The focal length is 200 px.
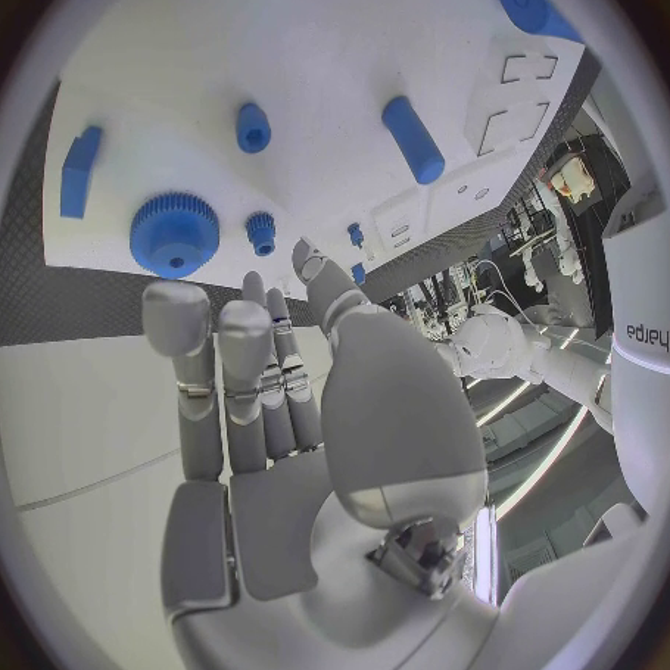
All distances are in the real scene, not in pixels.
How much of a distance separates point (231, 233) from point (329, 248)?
11.7cm

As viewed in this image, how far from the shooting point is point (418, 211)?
207 mm

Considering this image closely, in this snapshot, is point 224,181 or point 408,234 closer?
point 224,181

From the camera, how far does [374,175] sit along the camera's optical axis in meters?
0.141

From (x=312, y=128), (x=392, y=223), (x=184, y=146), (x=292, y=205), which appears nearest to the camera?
(x=184, y=146)

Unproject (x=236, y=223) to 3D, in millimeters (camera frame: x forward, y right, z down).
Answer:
(129, -74, -67)

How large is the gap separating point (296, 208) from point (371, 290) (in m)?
0.400

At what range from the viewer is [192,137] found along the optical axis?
6.1 centimetres

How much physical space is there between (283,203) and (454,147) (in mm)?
147

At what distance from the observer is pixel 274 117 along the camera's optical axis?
7.3 cm

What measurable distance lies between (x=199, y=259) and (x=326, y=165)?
0.100 metres

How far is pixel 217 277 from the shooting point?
18.1 cm

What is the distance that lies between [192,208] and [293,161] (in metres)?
0.065

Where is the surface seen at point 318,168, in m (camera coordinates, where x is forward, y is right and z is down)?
(0.116, -0.011, -0.090)

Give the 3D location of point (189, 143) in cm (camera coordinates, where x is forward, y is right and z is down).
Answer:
(6.2, -6.9, -7.3)

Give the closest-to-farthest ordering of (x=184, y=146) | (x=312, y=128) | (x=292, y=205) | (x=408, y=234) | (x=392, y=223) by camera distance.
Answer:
(x=184, y=146)
(x=312, y=128)
(x=292, y=205)
(x=392, y=223)
(x=408, y=234)

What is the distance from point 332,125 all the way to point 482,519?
0.833 meters

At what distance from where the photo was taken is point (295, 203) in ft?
0.456

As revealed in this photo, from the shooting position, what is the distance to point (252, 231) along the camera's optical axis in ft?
0.432

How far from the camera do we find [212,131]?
64 millimetres

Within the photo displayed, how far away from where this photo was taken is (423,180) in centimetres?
8.0

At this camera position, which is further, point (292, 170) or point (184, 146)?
point (292, 170)

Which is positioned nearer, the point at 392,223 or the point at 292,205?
the point at 292,205
